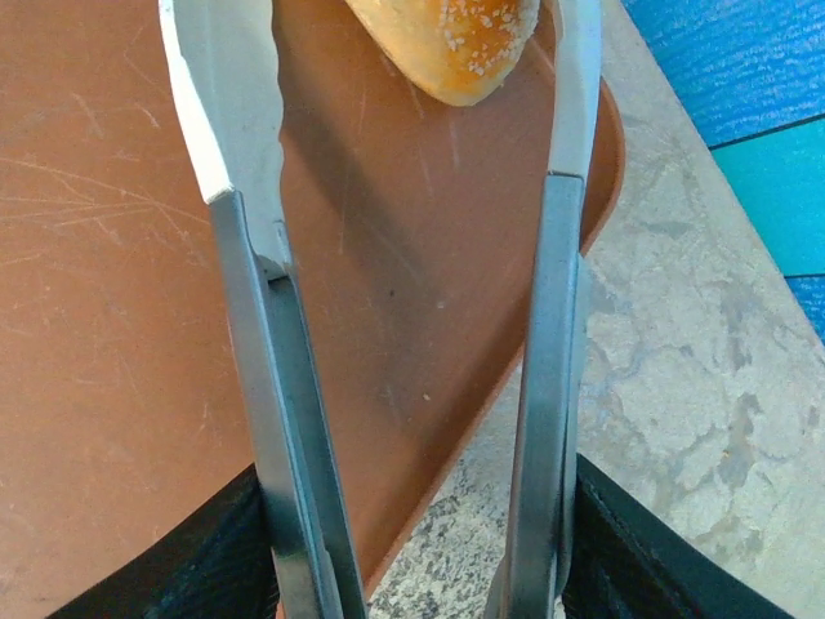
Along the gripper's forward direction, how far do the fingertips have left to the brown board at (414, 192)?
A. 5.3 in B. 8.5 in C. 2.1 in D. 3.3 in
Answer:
D
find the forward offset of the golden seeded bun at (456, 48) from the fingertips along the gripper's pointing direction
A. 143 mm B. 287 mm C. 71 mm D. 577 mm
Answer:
C
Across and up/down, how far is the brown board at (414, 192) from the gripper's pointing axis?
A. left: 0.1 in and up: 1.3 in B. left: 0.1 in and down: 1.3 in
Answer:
A
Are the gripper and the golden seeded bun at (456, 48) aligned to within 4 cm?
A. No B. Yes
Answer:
A
